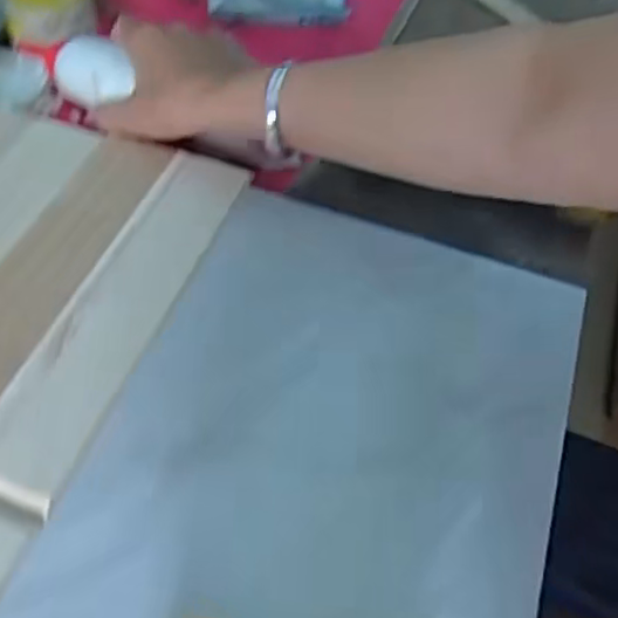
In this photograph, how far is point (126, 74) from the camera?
1.722 feet

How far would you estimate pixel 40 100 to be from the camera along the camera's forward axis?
609 mm

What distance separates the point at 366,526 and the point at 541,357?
0.481 feet

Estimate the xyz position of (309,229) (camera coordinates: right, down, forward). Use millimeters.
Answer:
(0, -54, 503)

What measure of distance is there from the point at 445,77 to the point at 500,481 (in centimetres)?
21.7

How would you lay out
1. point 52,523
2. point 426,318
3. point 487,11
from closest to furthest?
point 52,523 → point 426,318 → point 487,11

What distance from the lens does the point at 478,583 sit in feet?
1.291

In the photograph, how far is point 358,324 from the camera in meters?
0.468

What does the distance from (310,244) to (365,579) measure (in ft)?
0.692

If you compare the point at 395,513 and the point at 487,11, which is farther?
the point at 487,11

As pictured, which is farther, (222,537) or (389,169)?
(389,169)

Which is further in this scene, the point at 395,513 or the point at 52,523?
the point at 395,513

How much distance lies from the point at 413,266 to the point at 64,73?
312 mm

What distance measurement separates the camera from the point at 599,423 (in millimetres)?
772

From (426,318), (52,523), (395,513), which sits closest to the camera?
(52,523)

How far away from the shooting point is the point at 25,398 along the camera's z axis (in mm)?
402

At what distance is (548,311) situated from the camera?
47.8cm

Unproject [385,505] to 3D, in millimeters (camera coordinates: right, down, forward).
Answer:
(40, 104, 410)

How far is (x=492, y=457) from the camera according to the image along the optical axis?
1.382 feet

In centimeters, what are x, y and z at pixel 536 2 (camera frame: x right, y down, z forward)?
(22.0, -29.9, 73.3)

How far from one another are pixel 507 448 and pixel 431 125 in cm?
18.0

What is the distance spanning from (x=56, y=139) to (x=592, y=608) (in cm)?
80.8

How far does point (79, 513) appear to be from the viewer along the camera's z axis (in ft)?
1.228
